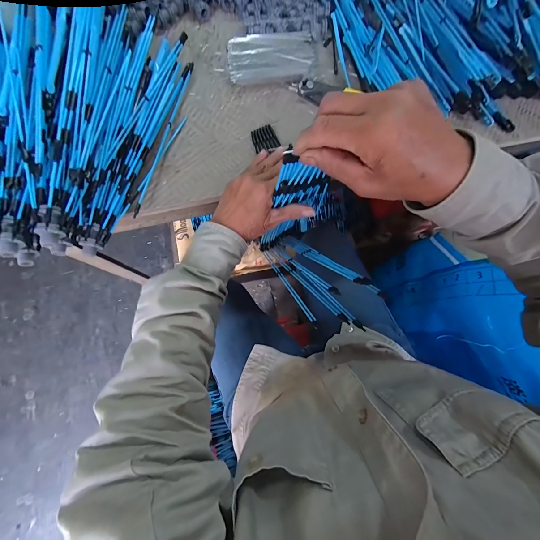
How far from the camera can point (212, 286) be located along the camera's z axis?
0.917 feet

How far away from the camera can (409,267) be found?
79.2cm

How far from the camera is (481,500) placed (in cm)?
15.3

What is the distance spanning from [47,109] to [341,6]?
436 millimetres

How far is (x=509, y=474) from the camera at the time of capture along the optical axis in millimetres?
162

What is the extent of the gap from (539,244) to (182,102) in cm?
44.3

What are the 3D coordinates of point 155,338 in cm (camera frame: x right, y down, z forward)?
(-10.7, 6.4, 24.5)

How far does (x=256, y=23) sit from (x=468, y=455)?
56.6cm

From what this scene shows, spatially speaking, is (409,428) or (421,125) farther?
(409,428)

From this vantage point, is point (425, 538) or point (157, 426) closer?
point (425, 538)

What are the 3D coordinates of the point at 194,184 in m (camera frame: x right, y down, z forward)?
(-0.100, -0.114, 0.348)

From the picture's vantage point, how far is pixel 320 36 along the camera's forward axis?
1.288 feet

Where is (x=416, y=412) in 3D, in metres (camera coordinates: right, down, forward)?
(0.128, 0.125, 0.229)

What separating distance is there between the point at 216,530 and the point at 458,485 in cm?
16.0

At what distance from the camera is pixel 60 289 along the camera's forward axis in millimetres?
1037

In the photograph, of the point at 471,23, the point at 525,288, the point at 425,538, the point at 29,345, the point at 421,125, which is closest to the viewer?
the point at 425,538

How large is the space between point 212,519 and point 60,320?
117.4 cm

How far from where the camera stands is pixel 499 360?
1.580 ft

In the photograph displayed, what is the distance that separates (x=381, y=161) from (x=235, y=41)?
366mm

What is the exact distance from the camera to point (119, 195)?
31.6 centimetres

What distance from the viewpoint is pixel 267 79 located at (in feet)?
1.281

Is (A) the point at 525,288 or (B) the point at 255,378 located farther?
(B) the point at 255,378

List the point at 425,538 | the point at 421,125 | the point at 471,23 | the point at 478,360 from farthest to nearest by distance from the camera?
the point at 478,360, the point at 471,23, the point at 421,125, the point at 425,538
